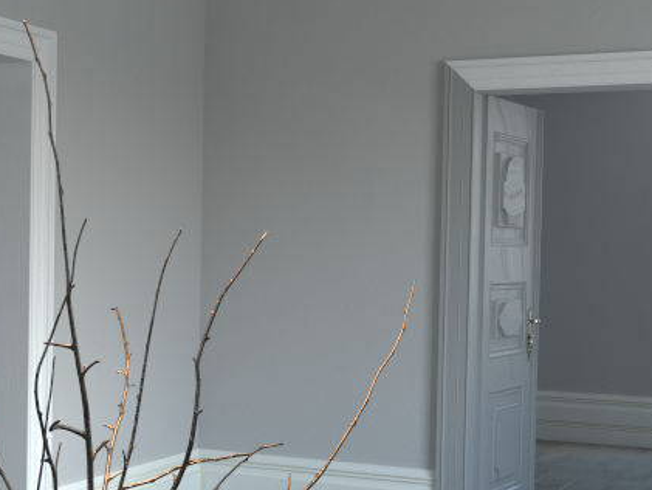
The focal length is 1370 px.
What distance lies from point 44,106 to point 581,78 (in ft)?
7.60

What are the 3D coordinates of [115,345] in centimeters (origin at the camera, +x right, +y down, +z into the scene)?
(-93, 44, 598)

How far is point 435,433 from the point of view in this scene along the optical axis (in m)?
6.33

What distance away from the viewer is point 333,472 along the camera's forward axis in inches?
255

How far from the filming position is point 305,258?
6.57 meters

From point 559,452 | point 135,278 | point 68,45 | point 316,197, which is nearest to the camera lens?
point 68,45

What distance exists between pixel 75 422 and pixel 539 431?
5.25m

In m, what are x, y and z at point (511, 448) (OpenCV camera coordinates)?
(0.89, 0.99, 6.79)

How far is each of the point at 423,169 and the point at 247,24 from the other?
114cm

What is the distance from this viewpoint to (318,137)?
655cm

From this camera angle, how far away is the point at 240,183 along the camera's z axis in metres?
6.70

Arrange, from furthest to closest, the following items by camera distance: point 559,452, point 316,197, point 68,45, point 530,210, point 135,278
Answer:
point 559,452
point 530,210
point 316,197
point 135,278
point 68,45

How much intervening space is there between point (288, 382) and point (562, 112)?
172 inches

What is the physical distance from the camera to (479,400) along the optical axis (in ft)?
21.1

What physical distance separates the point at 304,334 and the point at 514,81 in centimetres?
151

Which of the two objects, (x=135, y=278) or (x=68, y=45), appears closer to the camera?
(x=68, y=45)

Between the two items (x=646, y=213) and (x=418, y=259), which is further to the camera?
(x=646, y=213)

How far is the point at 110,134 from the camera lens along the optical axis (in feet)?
19.4

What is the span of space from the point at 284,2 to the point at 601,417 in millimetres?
4692

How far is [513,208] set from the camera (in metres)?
6.73

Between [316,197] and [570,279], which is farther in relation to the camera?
[570,279]

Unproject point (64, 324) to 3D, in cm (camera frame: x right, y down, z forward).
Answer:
(-108, 33, 558)

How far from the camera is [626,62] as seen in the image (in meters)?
6.03
